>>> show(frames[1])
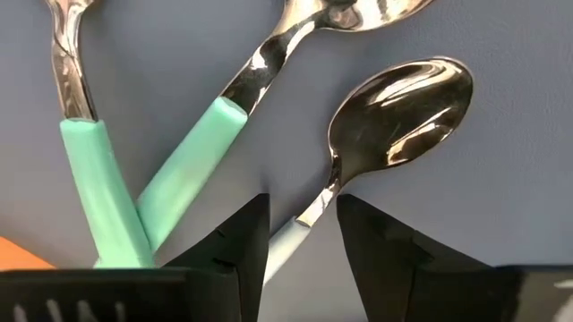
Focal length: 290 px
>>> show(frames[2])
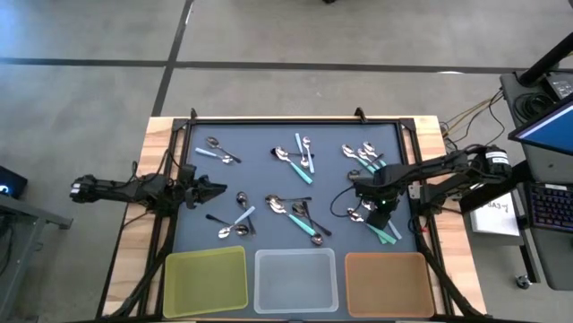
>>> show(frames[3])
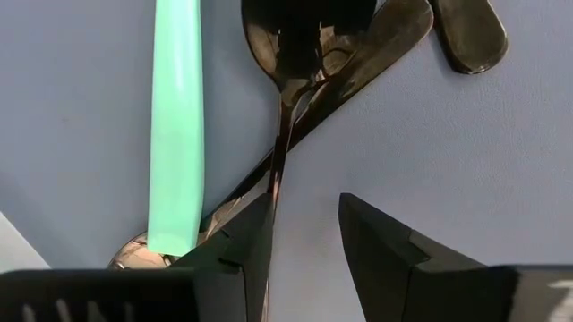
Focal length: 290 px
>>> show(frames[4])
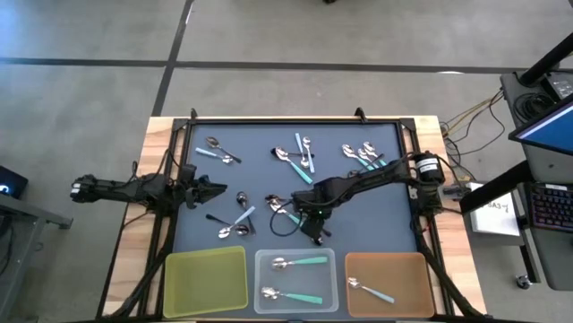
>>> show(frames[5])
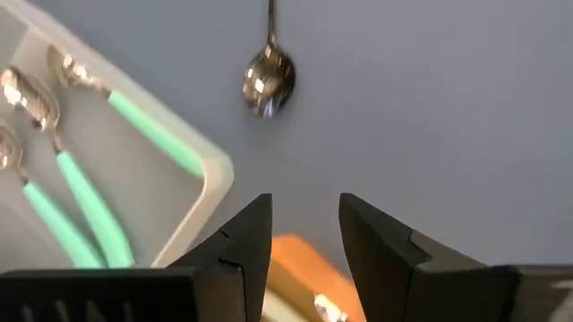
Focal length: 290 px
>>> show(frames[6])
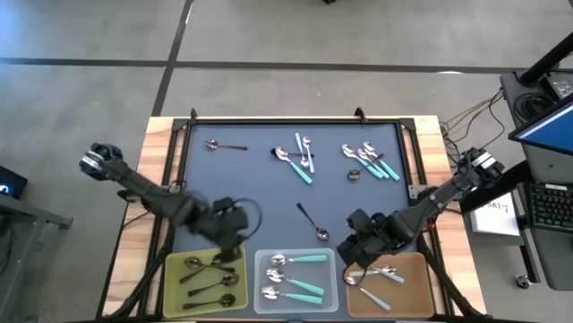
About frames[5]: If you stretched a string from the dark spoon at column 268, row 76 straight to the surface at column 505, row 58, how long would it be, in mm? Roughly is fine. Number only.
158
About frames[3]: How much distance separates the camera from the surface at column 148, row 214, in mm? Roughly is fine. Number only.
117
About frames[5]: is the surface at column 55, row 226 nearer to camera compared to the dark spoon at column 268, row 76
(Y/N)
N
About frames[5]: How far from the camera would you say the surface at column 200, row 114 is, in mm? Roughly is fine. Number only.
229
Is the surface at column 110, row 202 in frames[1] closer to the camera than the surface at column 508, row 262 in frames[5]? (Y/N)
Y
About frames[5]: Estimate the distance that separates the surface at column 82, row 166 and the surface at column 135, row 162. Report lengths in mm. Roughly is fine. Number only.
55
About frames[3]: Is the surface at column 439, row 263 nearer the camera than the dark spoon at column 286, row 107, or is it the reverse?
surface at column 439, row 263
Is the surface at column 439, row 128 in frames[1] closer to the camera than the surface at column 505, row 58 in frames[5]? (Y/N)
Y
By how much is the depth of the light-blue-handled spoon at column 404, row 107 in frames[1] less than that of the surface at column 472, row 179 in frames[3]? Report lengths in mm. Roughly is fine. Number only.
29
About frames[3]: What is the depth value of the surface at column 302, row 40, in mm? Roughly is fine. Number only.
96
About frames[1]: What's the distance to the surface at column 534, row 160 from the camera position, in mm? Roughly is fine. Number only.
95
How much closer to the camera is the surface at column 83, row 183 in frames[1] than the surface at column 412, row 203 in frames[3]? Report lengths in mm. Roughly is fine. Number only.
27
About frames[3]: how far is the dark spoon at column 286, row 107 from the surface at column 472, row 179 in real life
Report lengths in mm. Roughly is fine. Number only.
77
